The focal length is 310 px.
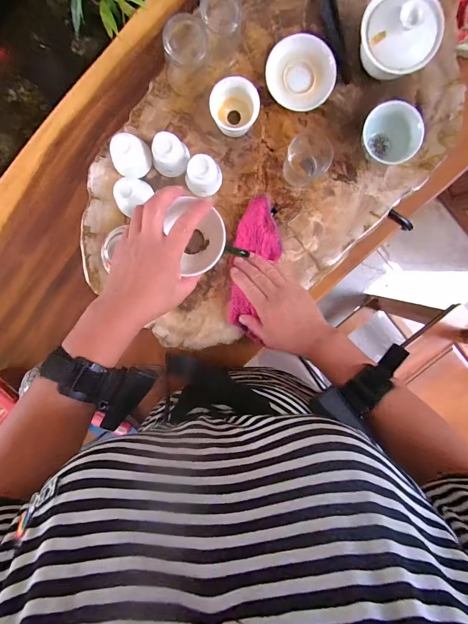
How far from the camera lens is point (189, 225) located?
0.31 meters

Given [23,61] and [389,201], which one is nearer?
[389,201]

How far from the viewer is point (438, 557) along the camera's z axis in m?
0.17

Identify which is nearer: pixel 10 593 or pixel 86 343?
pixel 10 593

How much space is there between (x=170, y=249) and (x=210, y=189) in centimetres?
16.5

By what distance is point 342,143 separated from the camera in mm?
443

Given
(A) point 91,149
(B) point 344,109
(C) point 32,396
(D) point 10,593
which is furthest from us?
(A) point 91,149

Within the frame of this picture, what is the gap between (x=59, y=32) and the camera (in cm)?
53.4

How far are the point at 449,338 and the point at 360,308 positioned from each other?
439 millimetres

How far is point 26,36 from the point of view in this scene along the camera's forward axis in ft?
1.76

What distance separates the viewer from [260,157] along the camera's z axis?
1.456 ft

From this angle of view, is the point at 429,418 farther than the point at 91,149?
No

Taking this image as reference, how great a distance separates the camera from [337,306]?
130.5cm

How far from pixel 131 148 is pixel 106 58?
0.20 metres

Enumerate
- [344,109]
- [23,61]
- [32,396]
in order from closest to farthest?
[32,396] → [344,109] → [23,61]

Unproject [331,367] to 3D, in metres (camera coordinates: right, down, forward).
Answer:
(0.116, 0.066, 0.367)

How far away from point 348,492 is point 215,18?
518 mm

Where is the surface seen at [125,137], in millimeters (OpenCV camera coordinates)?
(-134, -216, 384)

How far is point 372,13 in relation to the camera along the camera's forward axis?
1.185 feet

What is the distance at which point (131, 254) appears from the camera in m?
0.31

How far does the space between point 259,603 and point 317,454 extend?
8.2 cm

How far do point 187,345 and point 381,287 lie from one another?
103.1cm

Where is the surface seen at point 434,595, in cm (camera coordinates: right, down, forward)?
(9.5, 13.5, 14.7)
